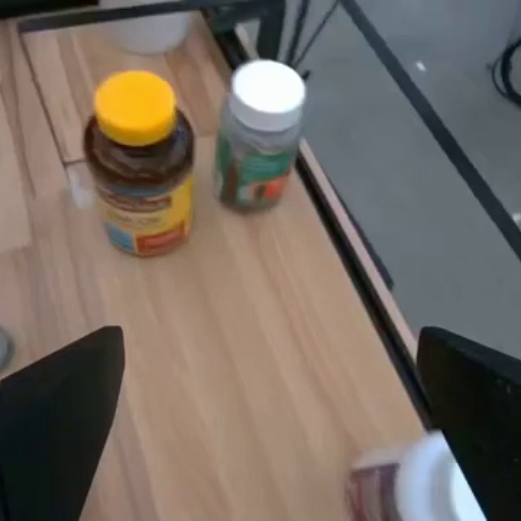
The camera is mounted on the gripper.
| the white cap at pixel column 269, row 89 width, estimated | 4.8 centimetres |
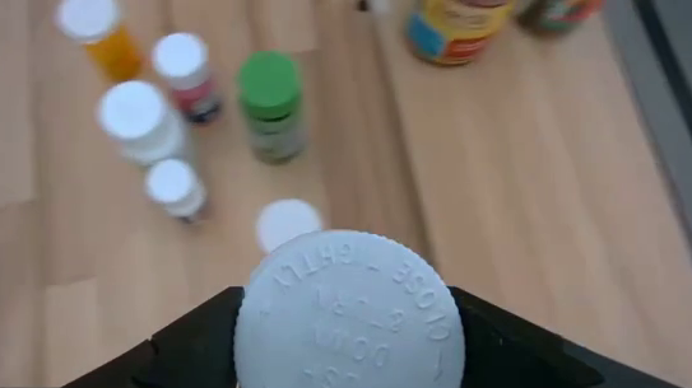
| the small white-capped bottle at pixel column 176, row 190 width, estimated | 3.4 centimetres |
